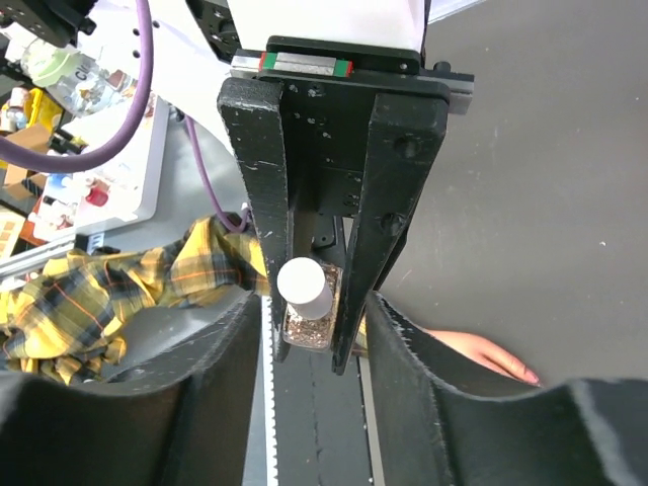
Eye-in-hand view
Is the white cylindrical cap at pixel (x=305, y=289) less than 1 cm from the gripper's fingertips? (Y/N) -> N.
